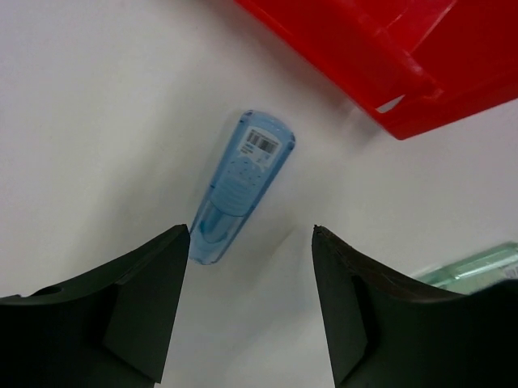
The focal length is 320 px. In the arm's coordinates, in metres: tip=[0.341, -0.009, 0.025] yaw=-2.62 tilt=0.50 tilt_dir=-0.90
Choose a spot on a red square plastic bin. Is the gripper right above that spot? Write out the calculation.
Red square plastic bin: at (423, 84)
Spot straight below the gripper: (251, 217)
Gap right in the picture ≈ 0.059 m
Gap up in the picture ≈ 0.067 m
Picture right, in the arm's axes = (cos(yaw), sin(yaw)) = (cos(-2.62), sin(-2.62)) = (-0.867, -0.498)
Picture up, in the arm's axes = (-sin(yaw), cos(yaw)) = (0.498, -0.867)
Move = gap right × picture right + gap up × picture up = 0.059 × (-0.867, -0.498) + 0.067 × (0.498, -0.867) = (-0.018, -0.087) m
New position = tip + move = (0.341, -0.009) + (-0.018, -0.087) = (0.323, -0.096) m
Length of the move = √((-0.018)² + (-0.087)²) = 0.089 m
Lined up (within 0.02 m)? 0.089 ≥ 0.02, so no
